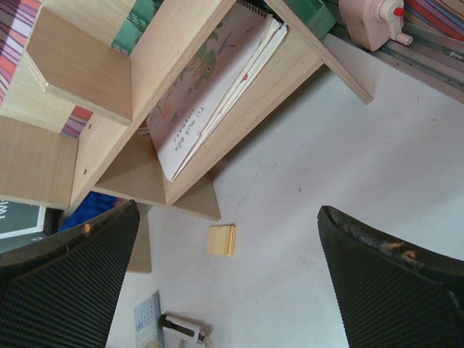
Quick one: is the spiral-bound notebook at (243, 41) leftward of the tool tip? no
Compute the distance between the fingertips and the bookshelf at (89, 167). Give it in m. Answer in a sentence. The fingertips are 0.32 m from the bookshelf at (89, 167).
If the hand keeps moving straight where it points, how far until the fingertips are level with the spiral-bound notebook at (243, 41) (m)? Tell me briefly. 0.31 m ahead.
